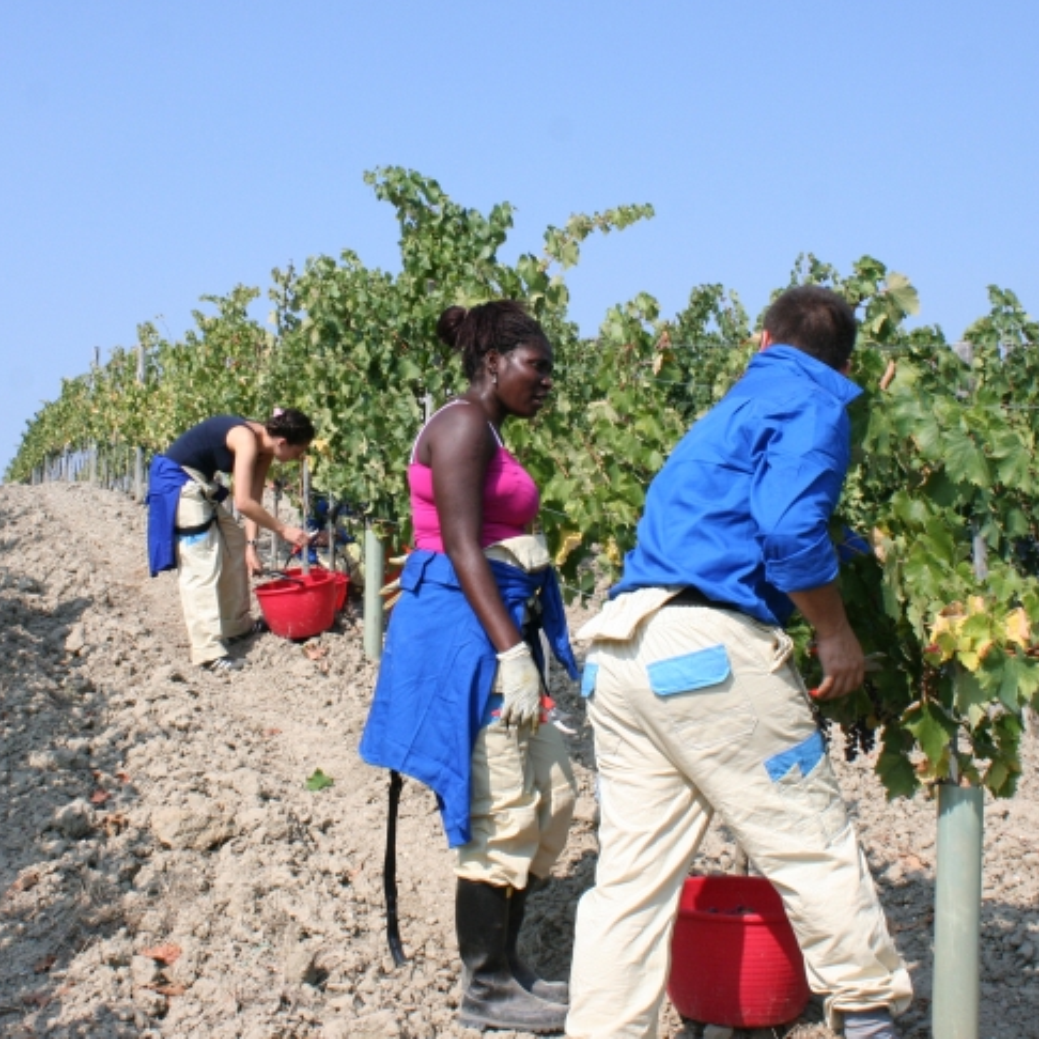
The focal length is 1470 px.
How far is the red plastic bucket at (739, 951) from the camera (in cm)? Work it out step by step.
Edges: (739, 875), (739, 1028)
True size ~ 32.4 cm
Size in pixels = 1028 - 875 = 153 px
Depth = focal length * true size / size in pixels = 1470 * 32.4 / 153 = 311.3 cm
